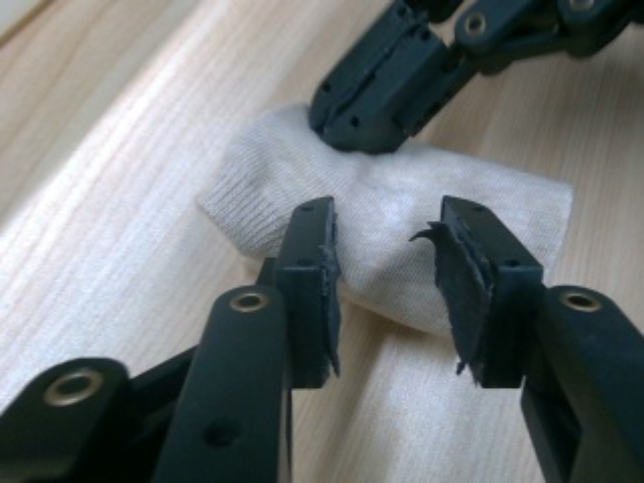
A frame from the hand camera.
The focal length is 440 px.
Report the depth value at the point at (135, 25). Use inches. around 6.4 in
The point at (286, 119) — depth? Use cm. around 11.8 cm
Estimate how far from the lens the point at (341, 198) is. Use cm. around 10.4 cm
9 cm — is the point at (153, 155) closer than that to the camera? no
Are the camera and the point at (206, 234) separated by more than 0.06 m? yes
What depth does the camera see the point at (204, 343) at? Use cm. around 6.5 cm
